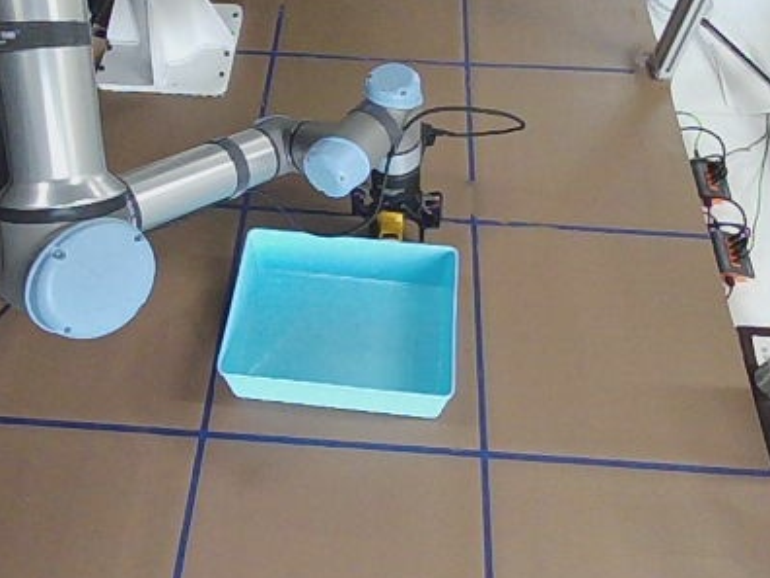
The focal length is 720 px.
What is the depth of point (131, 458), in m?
1.00
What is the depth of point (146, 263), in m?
0.68
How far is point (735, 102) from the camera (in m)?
1.55
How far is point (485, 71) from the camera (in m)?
1.46
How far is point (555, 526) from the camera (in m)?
0.95
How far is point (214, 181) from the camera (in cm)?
90.9
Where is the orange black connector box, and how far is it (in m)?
(710, 176), 1.380 m
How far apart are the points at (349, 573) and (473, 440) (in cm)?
24.8
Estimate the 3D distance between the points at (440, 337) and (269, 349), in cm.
26.3
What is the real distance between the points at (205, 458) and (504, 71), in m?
0.94
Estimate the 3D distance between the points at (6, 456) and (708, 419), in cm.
100.0
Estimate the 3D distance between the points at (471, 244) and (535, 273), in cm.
11.5
